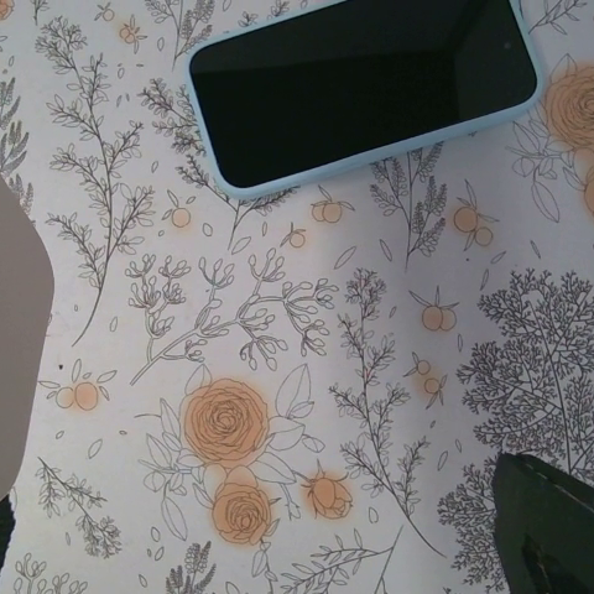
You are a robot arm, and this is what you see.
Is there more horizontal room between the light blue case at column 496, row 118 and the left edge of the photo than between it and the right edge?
Yes.
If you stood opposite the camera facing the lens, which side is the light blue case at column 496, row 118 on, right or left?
Left.
